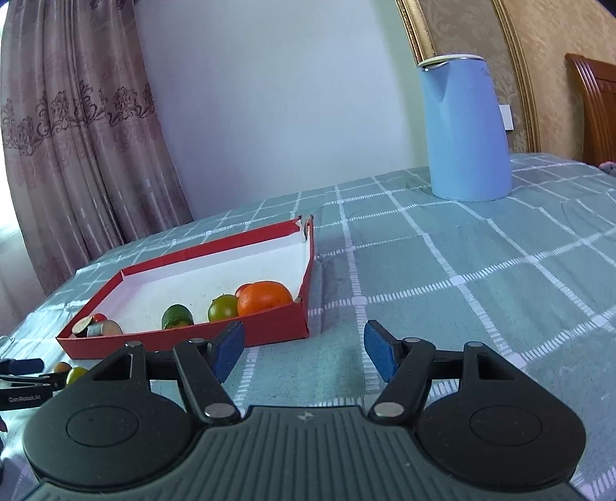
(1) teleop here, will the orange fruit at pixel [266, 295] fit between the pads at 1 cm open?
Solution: No
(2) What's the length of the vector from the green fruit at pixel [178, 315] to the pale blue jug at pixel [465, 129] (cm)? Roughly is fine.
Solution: Somewhere around 44 cm.
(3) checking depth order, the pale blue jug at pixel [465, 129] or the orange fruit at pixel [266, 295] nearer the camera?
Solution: That's the orange fruit.
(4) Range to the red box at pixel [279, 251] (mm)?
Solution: That's 377 mm.
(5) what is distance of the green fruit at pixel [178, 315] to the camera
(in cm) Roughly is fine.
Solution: Roughly 24 cm from the viewpoint.
